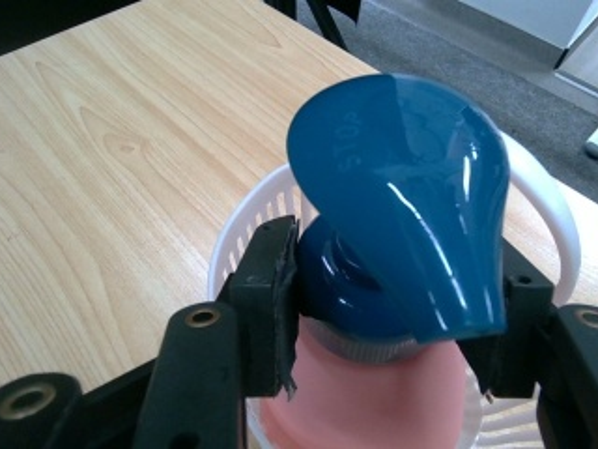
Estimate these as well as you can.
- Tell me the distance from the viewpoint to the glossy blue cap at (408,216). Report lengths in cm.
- Around 5.8 cm.
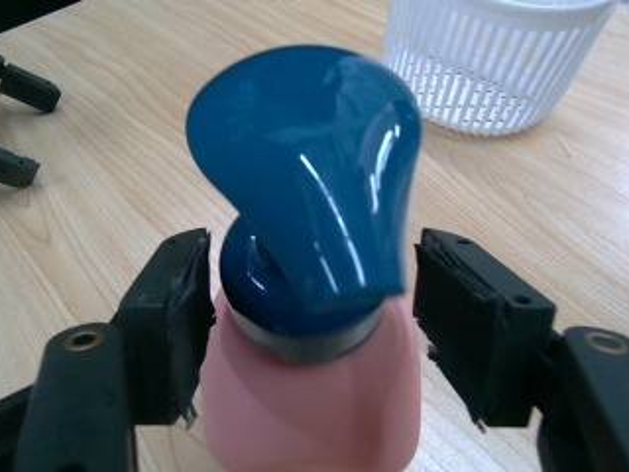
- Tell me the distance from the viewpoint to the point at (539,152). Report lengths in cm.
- Around 29.2 cm.
